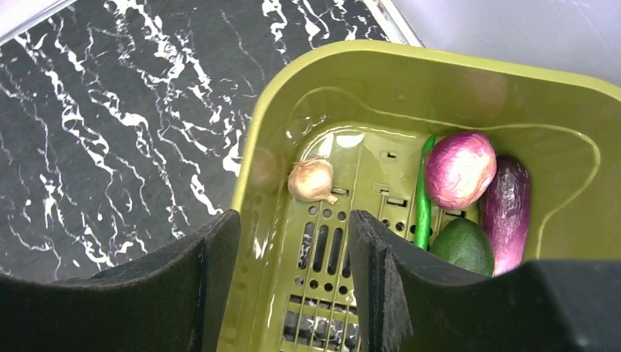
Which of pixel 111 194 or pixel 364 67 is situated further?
pixel 111 194

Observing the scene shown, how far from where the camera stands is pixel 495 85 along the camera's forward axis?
0.219 meters

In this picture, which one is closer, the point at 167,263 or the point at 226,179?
the point at 167,263

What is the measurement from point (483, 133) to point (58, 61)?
1.637 ft

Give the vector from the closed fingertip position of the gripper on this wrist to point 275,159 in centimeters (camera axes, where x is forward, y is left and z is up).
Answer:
(10.9, 2.0, 3.3)

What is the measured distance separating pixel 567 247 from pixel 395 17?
0.300 m

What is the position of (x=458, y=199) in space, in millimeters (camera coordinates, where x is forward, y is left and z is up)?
(285, -133, -18)

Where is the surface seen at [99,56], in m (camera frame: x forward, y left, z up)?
(0.389, 0.261, 0.151)

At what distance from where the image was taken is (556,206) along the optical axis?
0.935 ft

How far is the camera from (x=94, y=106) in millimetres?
383

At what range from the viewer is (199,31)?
388 millimetres

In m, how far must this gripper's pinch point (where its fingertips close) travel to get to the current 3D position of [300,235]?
0.199

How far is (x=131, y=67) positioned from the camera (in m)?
0.386

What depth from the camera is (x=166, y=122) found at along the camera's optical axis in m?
0.379

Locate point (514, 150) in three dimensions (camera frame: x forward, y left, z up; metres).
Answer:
(0.307, -0.198, 0.028)

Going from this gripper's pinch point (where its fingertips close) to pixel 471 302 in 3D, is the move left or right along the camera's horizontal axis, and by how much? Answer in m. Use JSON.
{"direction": "right", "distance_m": 0.032}

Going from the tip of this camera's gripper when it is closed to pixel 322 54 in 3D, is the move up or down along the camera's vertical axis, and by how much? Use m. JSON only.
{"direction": "up", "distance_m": 0.098}

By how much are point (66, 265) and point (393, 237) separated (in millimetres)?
417

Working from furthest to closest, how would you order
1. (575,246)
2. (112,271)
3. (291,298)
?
(291,298)
(575,246)
(112,271)

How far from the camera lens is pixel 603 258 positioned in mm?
240

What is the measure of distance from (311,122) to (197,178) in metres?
0.159

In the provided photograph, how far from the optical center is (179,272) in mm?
78

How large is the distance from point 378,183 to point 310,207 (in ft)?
0.255

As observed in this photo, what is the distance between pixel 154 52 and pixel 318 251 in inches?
12.24

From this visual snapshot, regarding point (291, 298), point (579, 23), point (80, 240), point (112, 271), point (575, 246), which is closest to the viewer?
point (112, 271)

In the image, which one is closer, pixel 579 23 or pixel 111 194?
pixel 579 23

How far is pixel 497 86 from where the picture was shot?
8.65 inches
